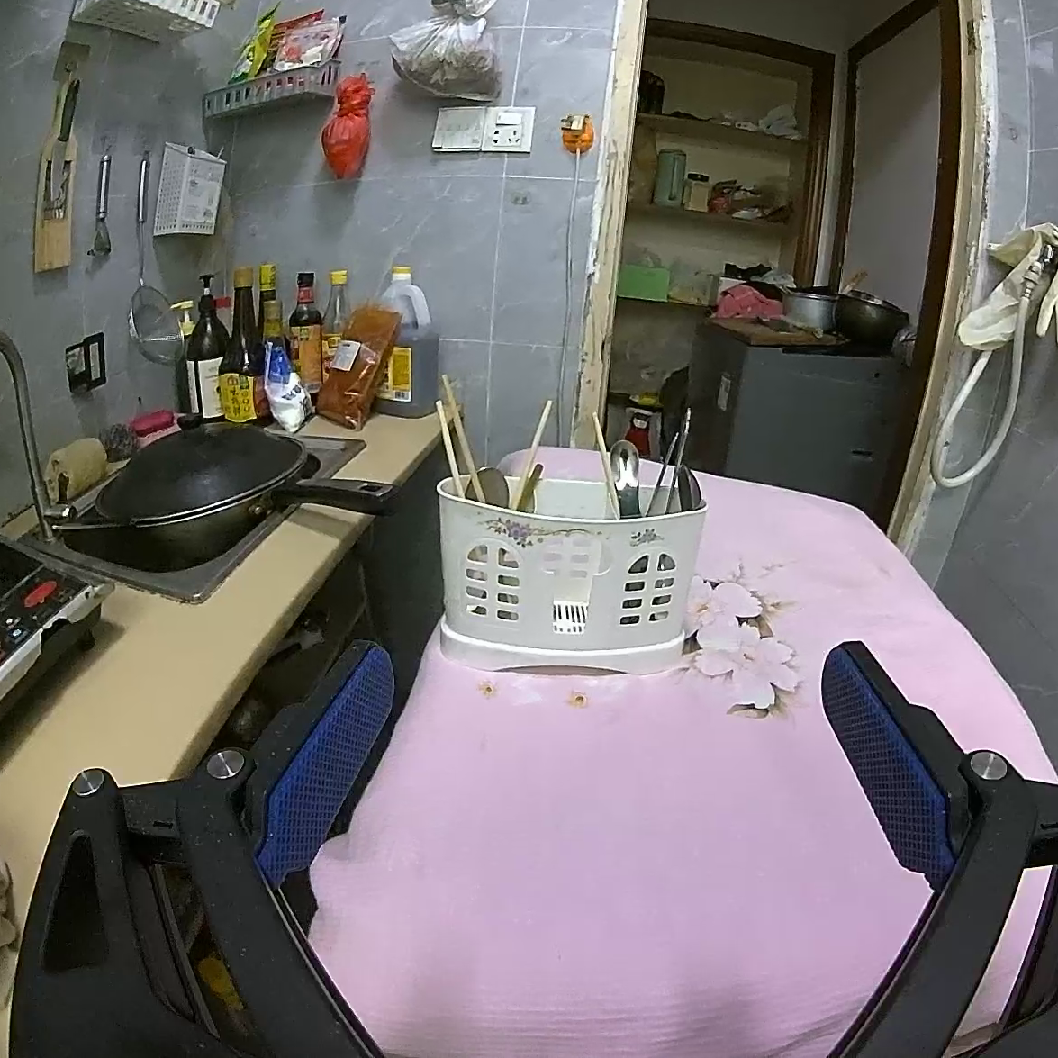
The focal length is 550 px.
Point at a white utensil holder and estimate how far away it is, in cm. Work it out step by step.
Position in the image: (565, 584)
Edges: (443, 570), (690, 579)
Size in the image = √((690 - 443)² + (579 - 570)²) = 247 px
True size ≈ 17.5 cm
Depth = focal length · true size / size in the image = 550 · 17.5 / 247 = 39.0 cm
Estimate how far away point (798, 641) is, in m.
0.45
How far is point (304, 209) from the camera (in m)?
0.82
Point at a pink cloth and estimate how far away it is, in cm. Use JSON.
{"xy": [565, 864], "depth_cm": 24.7}
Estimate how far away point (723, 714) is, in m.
0.36
